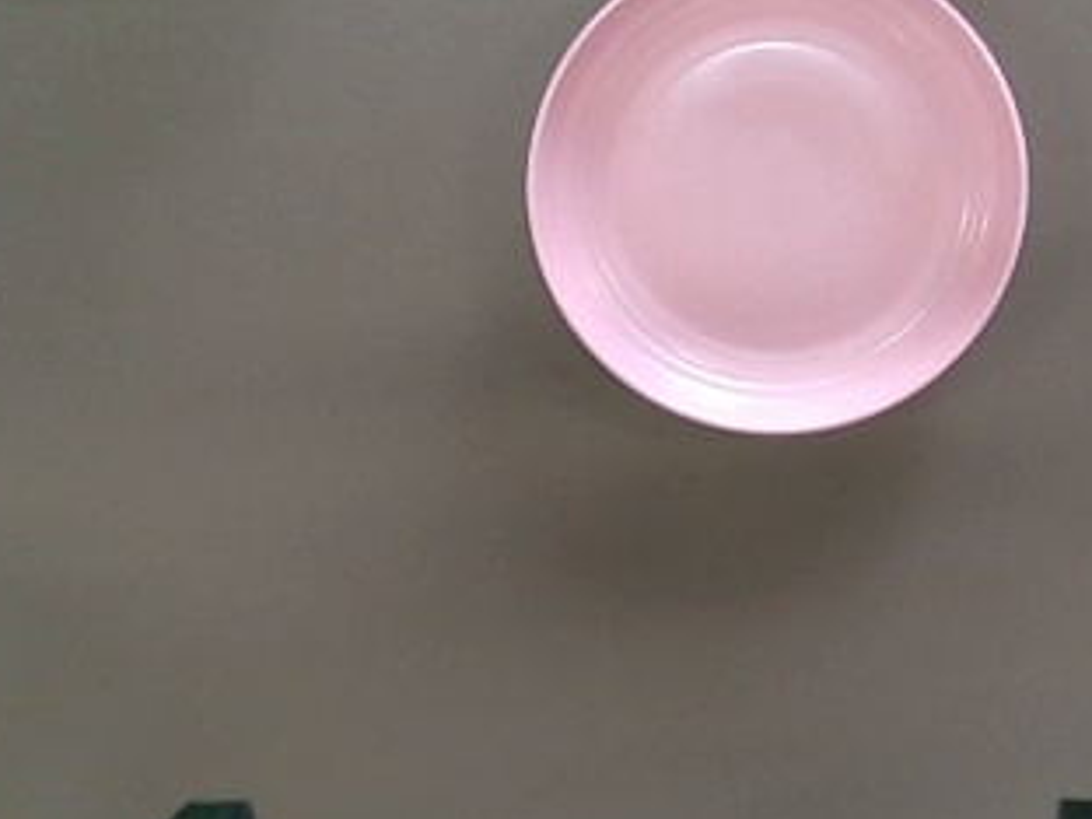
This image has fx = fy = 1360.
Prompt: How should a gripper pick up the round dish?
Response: Pinch it gently by the rim and keep it level as it lifts.

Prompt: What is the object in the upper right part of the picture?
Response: A pink bowl or deep plate

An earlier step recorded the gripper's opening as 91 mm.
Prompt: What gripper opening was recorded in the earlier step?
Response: The recorded gripper opening was 91 mm.

Prompt: Looking at the pink plate at (778, 183), how wide is it (centimetres)? Just the number.
Response: 19.7

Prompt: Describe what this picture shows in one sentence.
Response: A round, glossy pink dish sits on a plain grey-brown surface, with small dark gripper tips just visible at the bottom edge.

